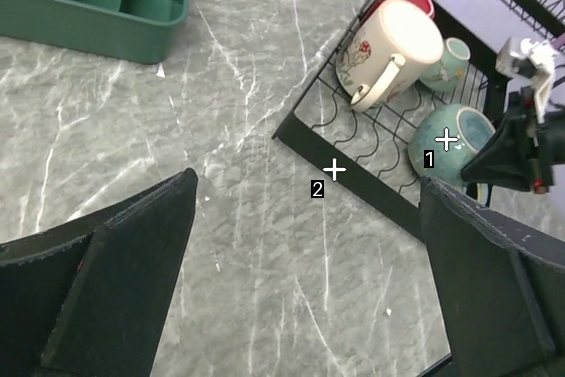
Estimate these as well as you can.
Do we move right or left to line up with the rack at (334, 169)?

Right

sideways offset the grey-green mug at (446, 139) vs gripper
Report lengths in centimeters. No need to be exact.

Right by 16 cm

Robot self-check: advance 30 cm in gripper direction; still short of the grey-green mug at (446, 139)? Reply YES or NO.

NO

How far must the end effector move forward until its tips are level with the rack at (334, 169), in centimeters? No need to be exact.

Roughly 18 cm

